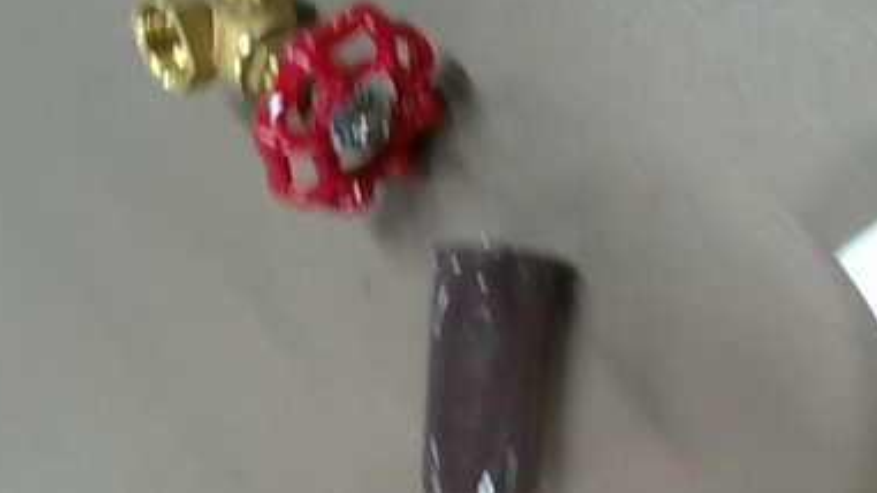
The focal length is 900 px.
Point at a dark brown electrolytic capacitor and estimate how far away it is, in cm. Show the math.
Position in the image: (500, 300)
Edge pixels: (429, 368), (545, 389)
Size in the image = √((545 - 429)² + (389 - 368)²) = 118 px
Real size ≈ 2.9 cm
Distance = focal length · real size / size in the image = 900 · 2.9 / 118 = 22.1 cm
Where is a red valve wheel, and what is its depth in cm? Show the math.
Position in the image: (353, 97)
Edge pixels: (301, 203), (392, 22)
Size in the image = √((392 - 301)² + (203 - 22)²) = 203 px
Real size ≈ 4.6 cm
Distance = focal length · real size / size in the image = 900 · 4.6 / 203 = 20.4 cm
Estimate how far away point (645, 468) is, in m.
0.223
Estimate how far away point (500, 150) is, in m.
0.229
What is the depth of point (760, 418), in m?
0.212
